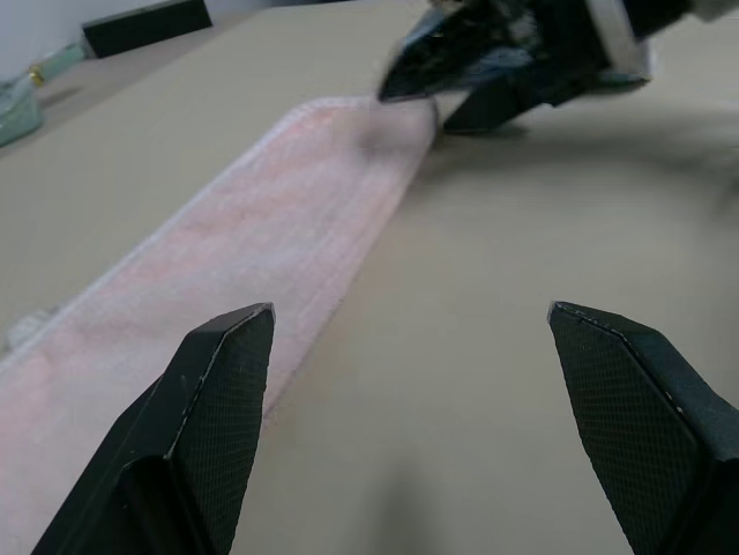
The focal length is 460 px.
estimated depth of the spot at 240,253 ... 8.9 in.
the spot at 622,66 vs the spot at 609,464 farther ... The spot at 622,66.
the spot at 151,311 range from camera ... 8.0 in.
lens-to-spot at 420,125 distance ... 11.3 in.
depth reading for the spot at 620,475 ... 2.9 in.
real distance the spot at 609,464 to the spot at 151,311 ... 7.4 in.
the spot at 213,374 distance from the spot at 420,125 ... 9.9 in.
